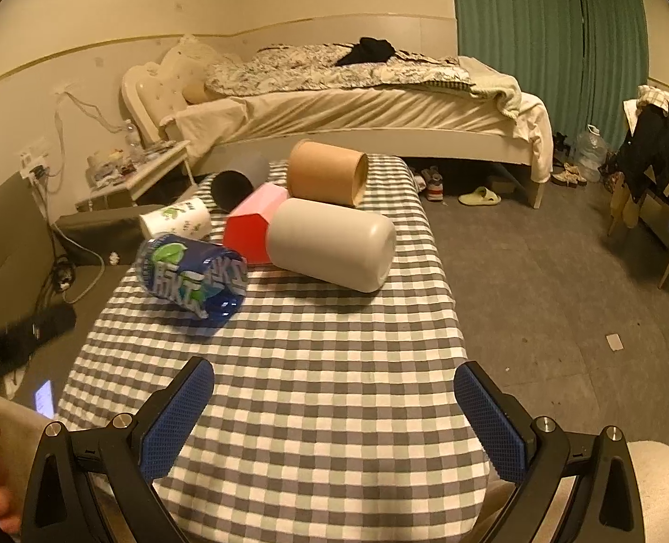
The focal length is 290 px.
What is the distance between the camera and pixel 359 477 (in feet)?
0.470

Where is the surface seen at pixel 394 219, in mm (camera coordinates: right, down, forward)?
(74, -64, 345)

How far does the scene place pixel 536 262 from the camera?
981mm

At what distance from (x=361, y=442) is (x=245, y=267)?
0.176 metres

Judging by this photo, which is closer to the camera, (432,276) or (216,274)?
(216,274)

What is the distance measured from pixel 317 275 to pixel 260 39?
2822 mm

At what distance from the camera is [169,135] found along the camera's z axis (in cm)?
121.2

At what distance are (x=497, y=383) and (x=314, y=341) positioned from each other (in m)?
0.675

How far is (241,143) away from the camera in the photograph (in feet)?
3.947

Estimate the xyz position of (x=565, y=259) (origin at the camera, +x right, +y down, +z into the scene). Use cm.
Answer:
(102.9, -6.2, 98.1)

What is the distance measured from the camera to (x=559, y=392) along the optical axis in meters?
0.585

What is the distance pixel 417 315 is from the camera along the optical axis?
0.234m

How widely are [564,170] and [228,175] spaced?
2.340m

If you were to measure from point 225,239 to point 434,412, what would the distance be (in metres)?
0.251

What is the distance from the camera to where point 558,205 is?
1.317 meters

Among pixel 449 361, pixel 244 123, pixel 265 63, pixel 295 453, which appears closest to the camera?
pixel 295 453

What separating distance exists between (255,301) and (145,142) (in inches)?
57.19

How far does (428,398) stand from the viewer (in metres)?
0.178

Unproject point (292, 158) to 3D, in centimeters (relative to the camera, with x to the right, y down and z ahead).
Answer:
(-5.4, -14.3, 34.4)

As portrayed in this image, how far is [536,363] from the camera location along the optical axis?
26.32 inches

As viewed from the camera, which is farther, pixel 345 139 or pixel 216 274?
pixel 345 139

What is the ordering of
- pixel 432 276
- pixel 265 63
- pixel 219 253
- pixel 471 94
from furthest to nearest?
pixel 265 63, pixel 471 94, pixel 432 276, pixel 219 253

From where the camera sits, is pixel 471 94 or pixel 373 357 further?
pixel 471 94
